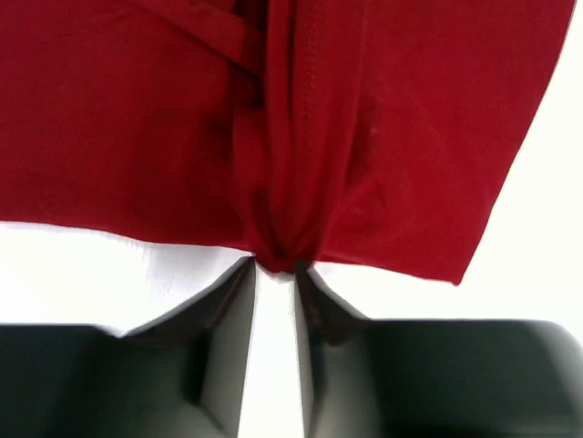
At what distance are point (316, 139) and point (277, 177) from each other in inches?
0.86

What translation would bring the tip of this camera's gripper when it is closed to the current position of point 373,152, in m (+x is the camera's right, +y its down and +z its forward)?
(0.047, -0.051, 0.021)

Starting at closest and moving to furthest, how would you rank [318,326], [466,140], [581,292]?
[318,326], [466,140], [581,292]

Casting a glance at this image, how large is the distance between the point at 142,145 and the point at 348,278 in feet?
0.47

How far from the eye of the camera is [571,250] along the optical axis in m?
0.28

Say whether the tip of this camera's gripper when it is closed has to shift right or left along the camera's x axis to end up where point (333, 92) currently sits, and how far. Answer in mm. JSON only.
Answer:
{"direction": "right", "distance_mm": 24}

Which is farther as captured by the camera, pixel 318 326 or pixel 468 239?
pixel 468 239

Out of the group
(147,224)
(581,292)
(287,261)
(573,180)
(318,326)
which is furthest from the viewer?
(581,292)

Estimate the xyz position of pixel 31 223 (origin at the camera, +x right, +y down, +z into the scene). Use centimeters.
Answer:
(-12.3, -0.1, 16.9)

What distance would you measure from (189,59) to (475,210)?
0.582 ft

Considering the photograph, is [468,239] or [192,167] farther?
[468,239]

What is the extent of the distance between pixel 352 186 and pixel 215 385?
0.380 ft

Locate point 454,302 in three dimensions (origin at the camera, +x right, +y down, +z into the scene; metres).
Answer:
(0.121, 0.056, 0.257)

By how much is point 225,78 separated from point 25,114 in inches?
3.41

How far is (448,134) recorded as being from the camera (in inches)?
7.48

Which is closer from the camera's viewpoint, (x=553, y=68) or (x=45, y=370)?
(x=45, y=370)

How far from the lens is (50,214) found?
16.4 centimetres

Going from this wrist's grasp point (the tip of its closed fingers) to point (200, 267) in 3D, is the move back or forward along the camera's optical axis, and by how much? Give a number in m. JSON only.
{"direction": "forward", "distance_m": 0.049}

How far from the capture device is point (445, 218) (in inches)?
8.11

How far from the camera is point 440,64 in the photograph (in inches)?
6.98

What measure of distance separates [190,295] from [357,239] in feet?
0.32

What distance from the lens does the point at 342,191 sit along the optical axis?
6.22 inches

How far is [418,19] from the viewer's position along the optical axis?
169 mm

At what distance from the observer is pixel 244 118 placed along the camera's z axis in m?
0.15

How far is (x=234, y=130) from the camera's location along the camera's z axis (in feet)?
0.50

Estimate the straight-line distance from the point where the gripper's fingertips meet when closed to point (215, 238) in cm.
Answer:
4.3

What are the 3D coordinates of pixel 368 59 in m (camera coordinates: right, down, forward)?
(0.037, -0.076, 0.162)
